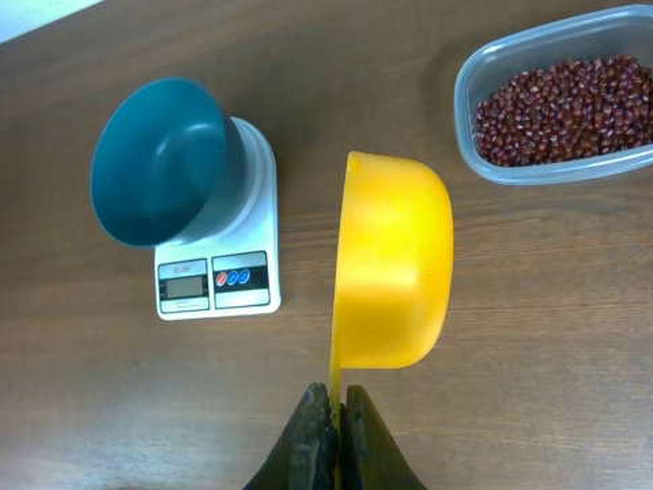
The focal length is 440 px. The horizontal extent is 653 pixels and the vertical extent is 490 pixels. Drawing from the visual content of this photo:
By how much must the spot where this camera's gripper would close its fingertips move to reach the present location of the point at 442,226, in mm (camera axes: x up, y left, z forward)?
(39, -24, 9)

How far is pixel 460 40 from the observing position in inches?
17.00

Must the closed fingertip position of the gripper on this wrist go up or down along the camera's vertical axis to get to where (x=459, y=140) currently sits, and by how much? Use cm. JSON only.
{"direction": "up", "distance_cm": 11.6}

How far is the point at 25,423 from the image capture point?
1.885ft

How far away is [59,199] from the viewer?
628 mm

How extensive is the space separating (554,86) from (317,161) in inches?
9.16

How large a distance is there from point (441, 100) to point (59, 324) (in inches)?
21.40

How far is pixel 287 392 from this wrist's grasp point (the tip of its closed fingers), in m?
0.36

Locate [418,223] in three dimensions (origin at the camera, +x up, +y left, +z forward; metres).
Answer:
(0.005, -0.021, 0.101)

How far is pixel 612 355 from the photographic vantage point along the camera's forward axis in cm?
33.3

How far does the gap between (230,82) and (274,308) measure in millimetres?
285

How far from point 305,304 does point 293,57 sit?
28.3cm

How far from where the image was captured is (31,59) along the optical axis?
718 millimetres

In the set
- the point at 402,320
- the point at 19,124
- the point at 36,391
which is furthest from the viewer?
the point at 19,124

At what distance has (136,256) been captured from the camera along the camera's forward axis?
550 mm

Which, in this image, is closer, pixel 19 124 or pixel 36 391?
pixel 36 391

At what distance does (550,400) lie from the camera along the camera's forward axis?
0.34 metres

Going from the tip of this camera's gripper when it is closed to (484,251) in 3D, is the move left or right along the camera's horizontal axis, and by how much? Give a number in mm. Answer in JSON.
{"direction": "right", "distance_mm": 137}

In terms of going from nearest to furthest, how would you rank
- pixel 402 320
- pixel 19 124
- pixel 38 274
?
pixel 402 320, pixel 38 274, pixel 19 124

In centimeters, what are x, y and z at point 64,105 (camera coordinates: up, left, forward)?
(20.6, 38.7, 66.2)

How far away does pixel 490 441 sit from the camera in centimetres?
35.7

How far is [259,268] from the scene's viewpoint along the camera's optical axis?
0.45m

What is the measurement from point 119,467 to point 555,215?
0.53 meters

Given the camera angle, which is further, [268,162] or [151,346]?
[151,346]

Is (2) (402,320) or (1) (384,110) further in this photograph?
(1) (384,110)

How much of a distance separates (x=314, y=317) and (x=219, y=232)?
13.2cm

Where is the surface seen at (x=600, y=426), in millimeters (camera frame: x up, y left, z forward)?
(-139, -210, 328)
